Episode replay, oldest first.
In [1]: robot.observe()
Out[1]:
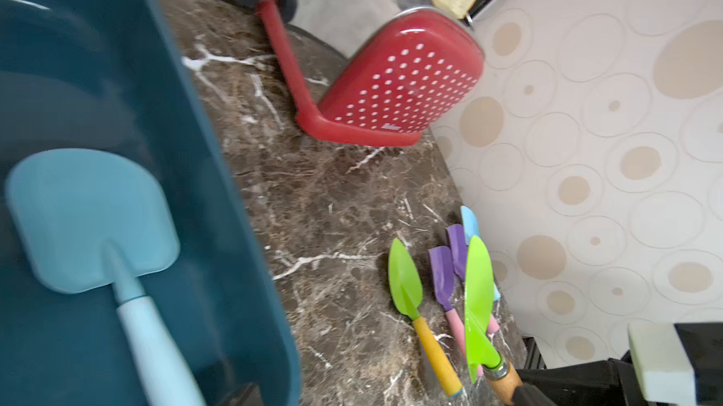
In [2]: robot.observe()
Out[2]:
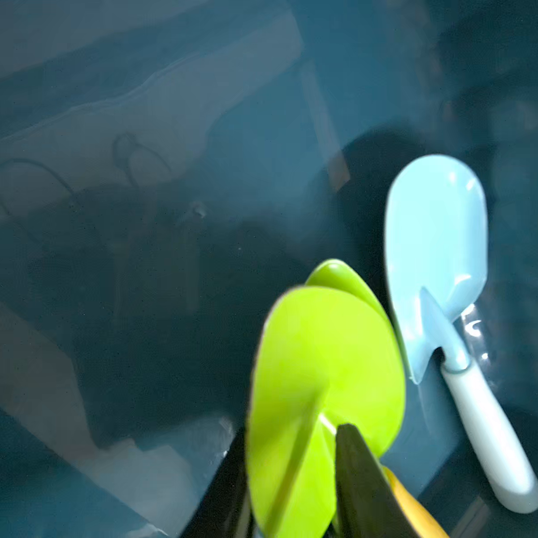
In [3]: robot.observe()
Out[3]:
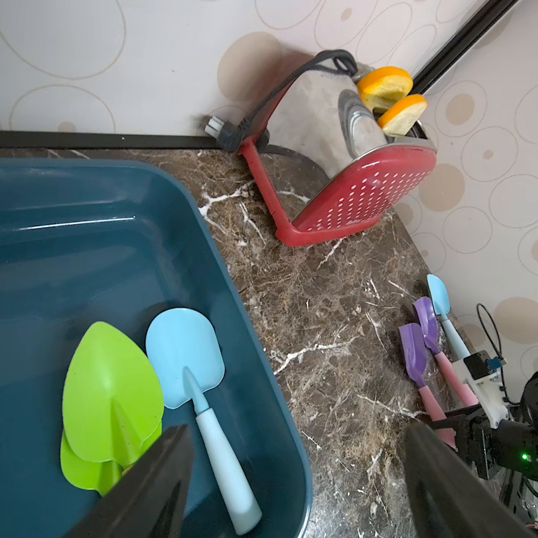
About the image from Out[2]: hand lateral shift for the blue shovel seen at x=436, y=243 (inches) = right 2
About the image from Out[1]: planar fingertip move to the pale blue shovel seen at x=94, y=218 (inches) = left 7; up 1
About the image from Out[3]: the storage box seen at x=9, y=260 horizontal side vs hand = left
